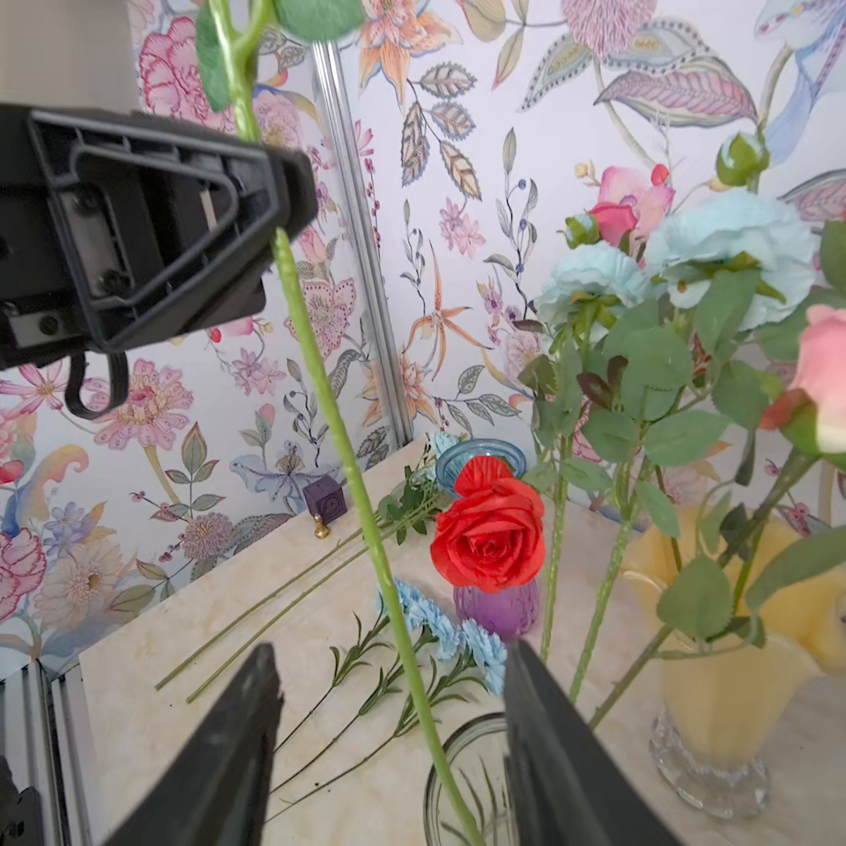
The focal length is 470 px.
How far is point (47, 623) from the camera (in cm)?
74.0
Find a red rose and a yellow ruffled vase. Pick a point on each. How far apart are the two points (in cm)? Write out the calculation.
Red rose: at (491, 536), depth ≈ 31.1 cm
Yellow ruffled vase: at (726, 694), depth ≈ 33.7 cm
Gap across the image ≈ 20.7 cm
Depth gap = 33.7 - 31.1 = 2.6 cm
Straight-line distance = √(gap across the image² + depth gap²) = √(20.7² + 2.6²) = 20.9 cm
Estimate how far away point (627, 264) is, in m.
0.34
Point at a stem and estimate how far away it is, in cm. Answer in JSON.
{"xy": [567, 442], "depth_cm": 31.0}
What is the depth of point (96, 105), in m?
0.15
